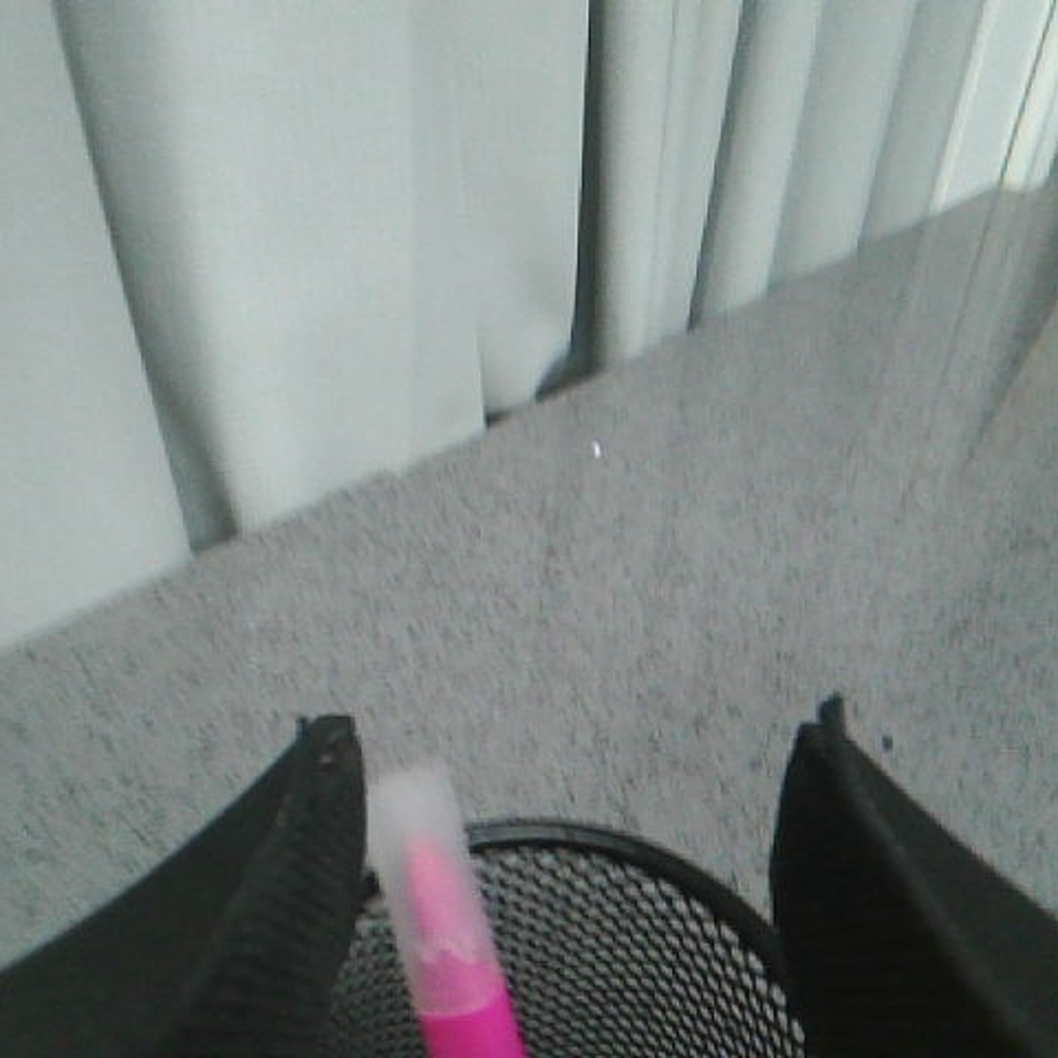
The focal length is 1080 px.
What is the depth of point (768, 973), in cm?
17.2
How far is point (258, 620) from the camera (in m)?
0.365
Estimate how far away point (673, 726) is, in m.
0.345
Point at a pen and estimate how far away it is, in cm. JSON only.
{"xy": [439, 913], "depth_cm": 16.9}
